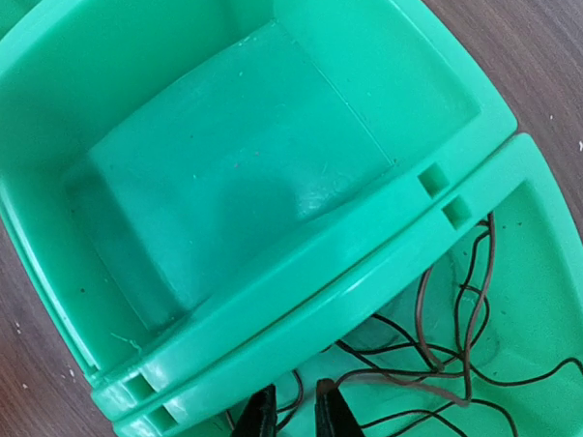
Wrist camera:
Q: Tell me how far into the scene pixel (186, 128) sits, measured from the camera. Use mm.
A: 149 millimeters.
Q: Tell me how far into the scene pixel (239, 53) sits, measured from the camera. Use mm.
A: 151 millimeters.
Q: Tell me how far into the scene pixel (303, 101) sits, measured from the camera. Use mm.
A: 151 millimeters.
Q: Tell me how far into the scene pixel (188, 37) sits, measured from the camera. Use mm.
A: 124 millimeters.
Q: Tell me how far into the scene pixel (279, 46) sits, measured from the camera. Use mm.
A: 151 millimeters.
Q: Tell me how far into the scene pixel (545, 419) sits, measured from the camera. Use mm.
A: 85 millimeters.
